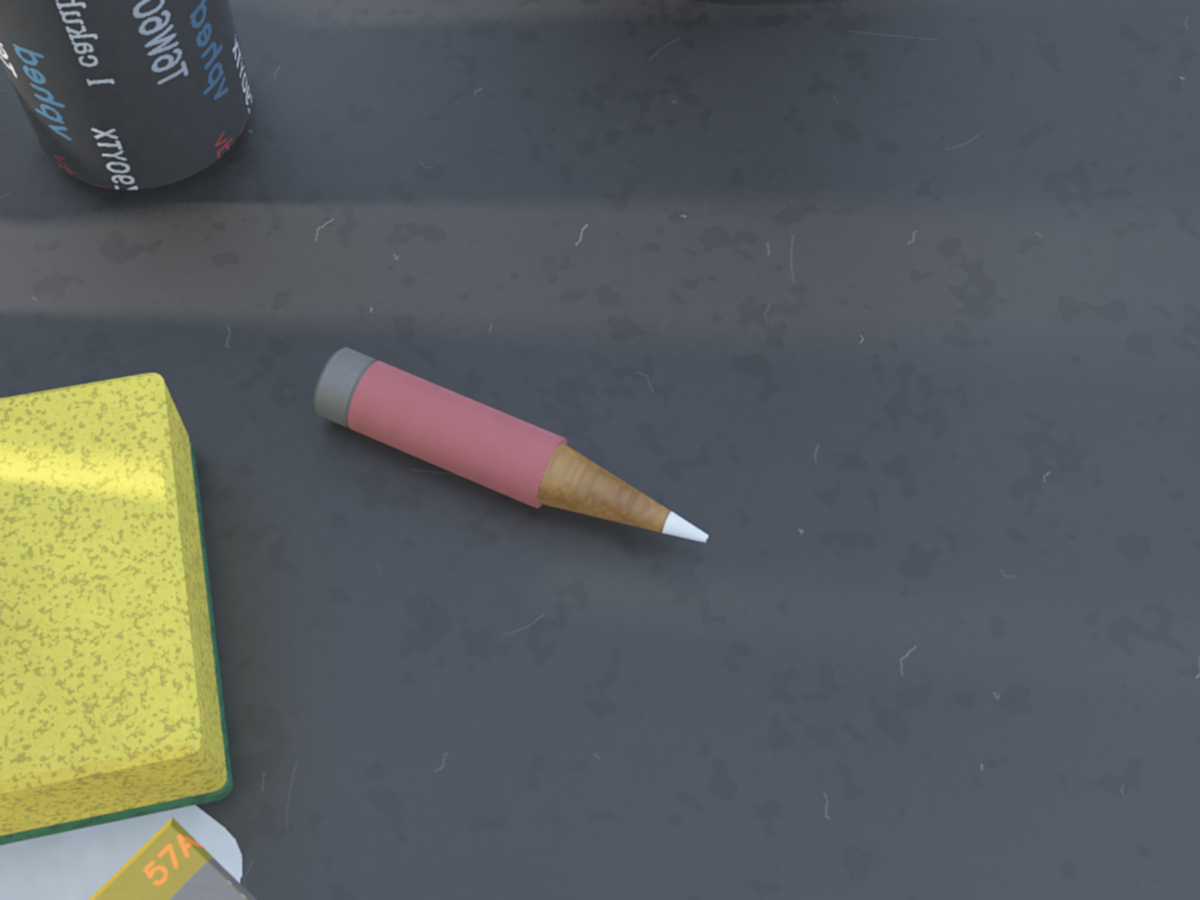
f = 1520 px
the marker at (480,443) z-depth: 367 millimetres
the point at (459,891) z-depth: 335 millimetres
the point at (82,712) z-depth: 313 millimetres
